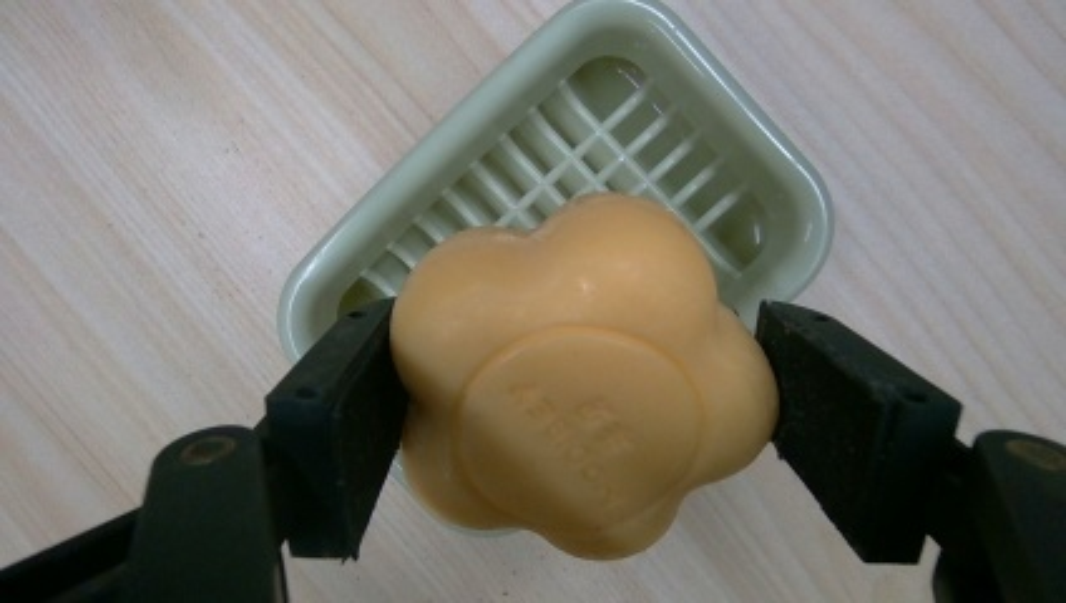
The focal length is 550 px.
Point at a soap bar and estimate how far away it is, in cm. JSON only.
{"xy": [582, 368], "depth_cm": 7.2}
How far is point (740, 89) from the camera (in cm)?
12.1
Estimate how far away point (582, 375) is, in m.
0.073
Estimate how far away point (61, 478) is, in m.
0.170
